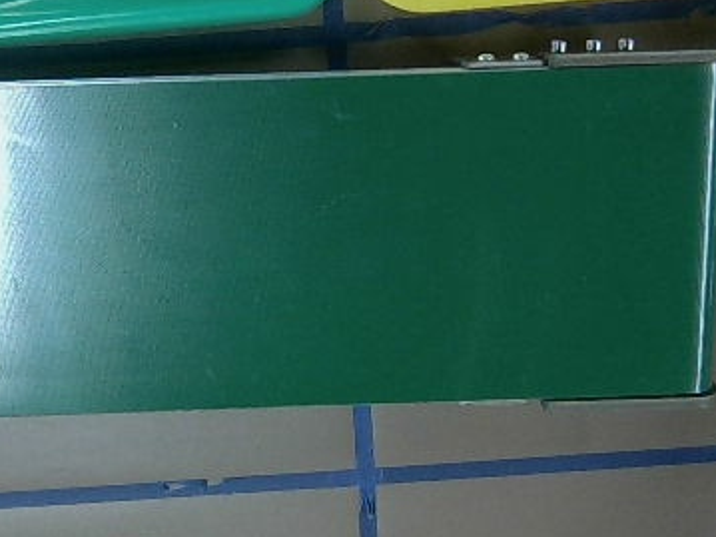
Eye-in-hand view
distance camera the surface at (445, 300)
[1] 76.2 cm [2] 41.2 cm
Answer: [2] 41.2 cm
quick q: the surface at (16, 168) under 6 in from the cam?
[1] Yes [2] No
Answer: [2] No
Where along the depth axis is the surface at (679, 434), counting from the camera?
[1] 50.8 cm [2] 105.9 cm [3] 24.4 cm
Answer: [1] 50.8 cm
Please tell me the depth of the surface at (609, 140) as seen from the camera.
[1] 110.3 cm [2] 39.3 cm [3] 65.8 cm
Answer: [2] 39.3 cm
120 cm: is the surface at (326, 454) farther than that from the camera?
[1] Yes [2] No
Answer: [2] No
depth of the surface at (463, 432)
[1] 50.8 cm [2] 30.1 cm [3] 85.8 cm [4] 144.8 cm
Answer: [1] 50.8 cm
